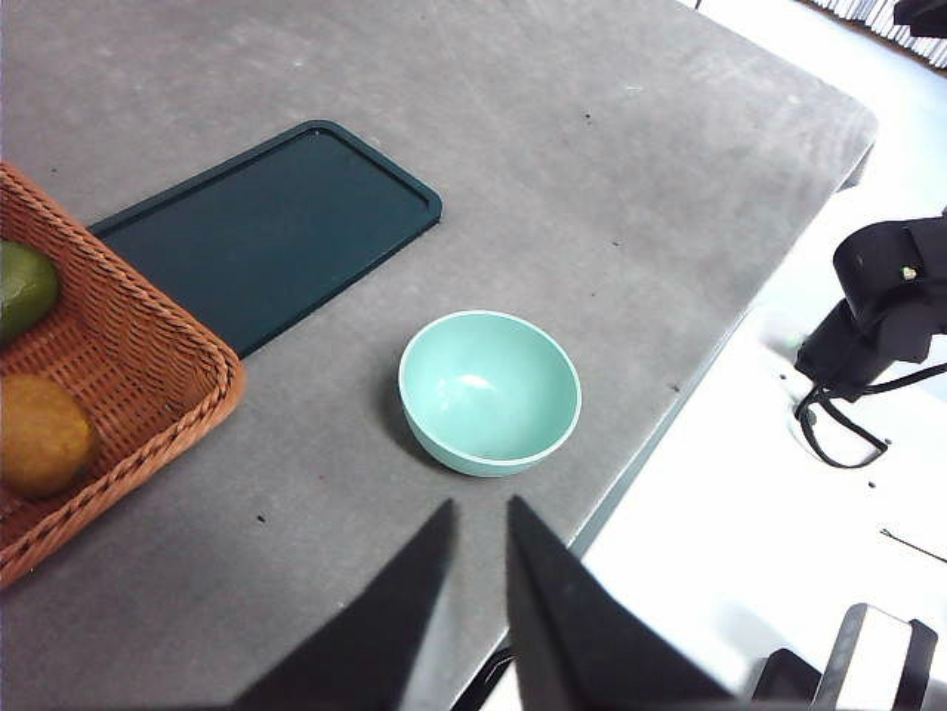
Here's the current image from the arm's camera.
distance from the bowl at x=489, y=388 to the yellow-brown fruit at x=43, y=433 is roughly 27.2cm
The span of the bowl from edge to edge is 12.2cm.
Comparing the bowl and the yellow-brown fruit, the smaller distance from the camera belongs to the yellow-brown fruit.
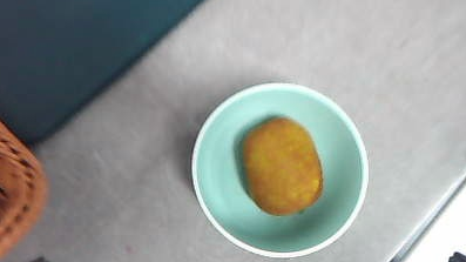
distance from the orange-brown fruit at x=281, y=165 to the mint-green bowl at x=216, y=202 is roughly 5.9cm
The span of the orange-brown fruit from edge to edge is 5.4cm.
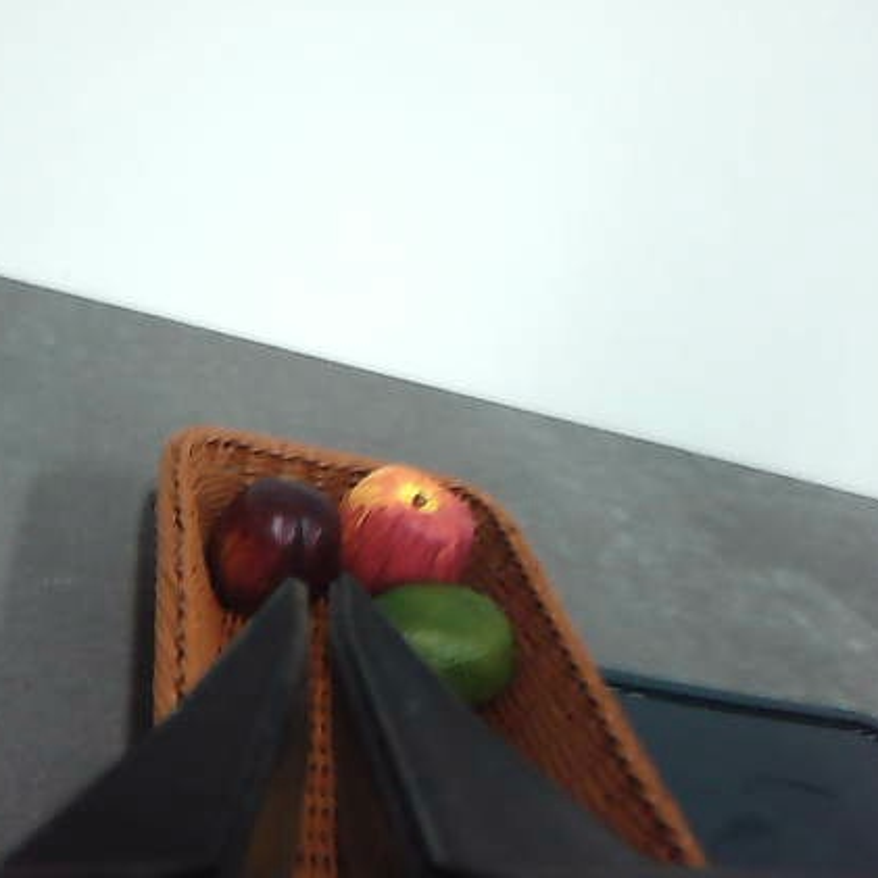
distance from the green fruit at x=451, y=635 to the basket at x=184, y=568 is roughly 12.0cm
